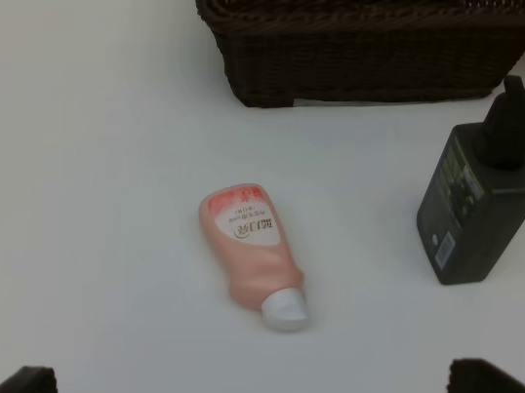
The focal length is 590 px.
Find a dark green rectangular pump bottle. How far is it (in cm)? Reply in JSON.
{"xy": [476, 207], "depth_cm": 35.6}
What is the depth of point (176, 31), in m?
0.59
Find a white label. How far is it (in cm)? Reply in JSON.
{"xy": [249, 224], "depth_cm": 41.4}
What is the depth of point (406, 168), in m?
0.49
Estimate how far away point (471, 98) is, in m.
0.54
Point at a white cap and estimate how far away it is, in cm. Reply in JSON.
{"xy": [286, 310], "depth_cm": 37.9}
